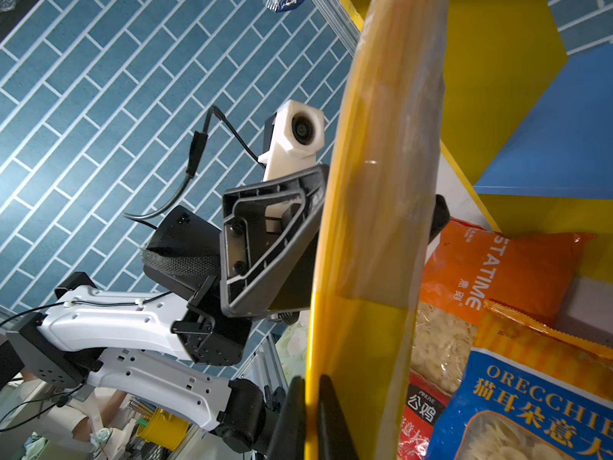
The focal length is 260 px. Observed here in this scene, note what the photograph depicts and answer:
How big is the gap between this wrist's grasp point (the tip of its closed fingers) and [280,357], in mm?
617

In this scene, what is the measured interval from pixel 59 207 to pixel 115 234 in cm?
11.6

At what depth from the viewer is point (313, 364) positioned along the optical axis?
7.2 centimetres

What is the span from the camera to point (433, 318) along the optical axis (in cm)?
35.1

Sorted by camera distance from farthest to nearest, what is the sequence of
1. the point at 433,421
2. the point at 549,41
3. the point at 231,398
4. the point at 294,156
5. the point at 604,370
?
the point at 231,398
the point at 549,41
the point at 433,421
the point at 604,370
the point at 294,156

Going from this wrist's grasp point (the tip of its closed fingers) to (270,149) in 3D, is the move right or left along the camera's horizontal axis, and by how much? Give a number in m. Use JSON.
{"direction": "left", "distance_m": 0.025}

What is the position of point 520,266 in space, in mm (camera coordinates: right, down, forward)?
(249, 40, 300)

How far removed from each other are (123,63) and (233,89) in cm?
22.6

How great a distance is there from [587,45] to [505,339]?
0.46 metres

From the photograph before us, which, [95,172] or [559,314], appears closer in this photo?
[559,314]

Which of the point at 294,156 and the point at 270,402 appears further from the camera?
the point at 270,402

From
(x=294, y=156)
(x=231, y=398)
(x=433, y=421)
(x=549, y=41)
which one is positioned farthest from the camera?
(x=231, y=398)

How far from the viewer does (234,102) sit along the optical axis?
647 mm

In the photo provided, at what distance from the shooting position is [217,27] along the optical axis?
0.61 meters

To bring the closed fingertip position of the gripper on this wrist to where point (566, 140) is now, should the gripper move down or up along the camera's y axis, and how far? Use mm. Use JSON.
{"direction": "up", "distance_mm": 138}

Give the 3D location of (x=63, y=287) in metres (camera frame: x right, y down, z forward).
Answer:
(-0.294, 0.065, 0.311)

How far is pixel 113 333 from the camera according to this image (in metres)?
0.27

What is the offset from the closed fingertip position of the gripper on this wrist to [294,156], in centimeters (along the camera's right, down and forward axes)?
(-0.8, -10.2, 9.4)

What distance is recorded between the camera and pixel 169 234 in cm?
19.7

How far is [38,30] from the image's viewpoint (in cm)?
51.9

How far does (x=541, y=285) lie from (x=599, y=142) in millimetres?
141

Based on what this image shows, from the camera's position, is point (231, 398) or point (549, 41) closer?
point (549, 41)

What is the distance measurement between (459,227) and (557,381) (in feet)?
0.70

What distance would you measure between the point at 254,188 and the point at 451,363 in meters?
0.32

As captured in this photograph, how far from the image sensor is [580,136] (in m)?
0.26

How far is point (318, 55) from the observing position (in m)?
0.69

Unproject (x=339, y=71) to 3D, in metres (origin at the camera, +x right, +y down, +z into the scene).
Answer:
(0.090, -0.402, 0.720)
